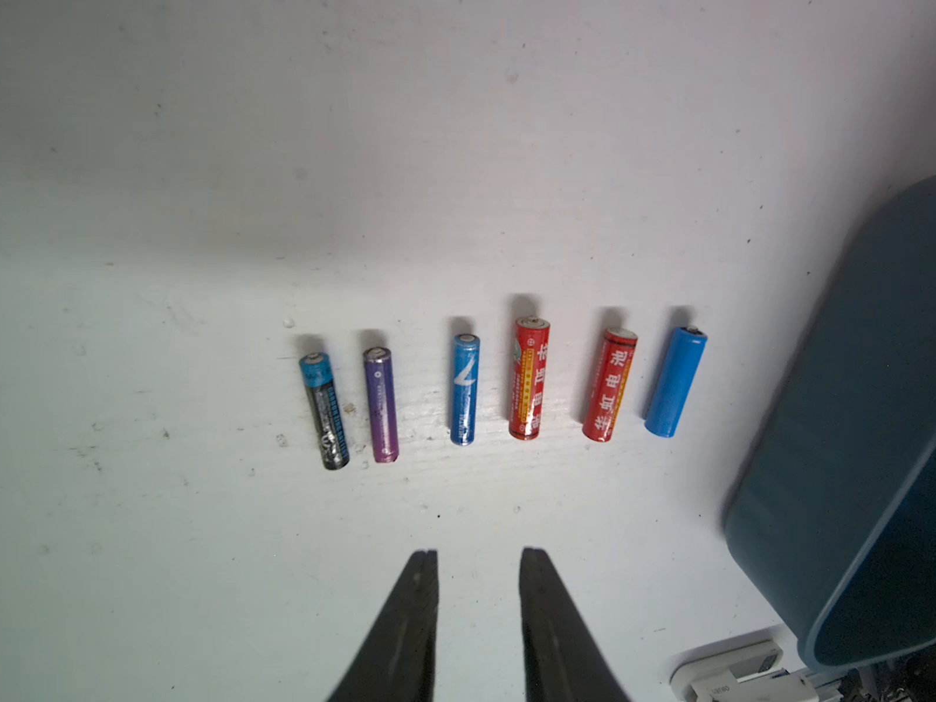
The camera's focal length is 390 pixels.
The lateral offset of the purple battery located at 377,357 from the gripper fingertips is 3.8 cm left.
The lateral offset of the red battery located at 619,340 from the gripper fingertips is 5.5 cm right.
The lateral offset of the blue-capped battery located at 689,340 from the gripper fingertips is 8.9 cm right.
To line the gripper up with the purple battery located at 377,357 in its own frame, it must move 2.2 cm up.
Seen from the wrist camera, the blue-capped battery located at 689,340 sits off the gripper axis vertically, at 1.3 cm up.
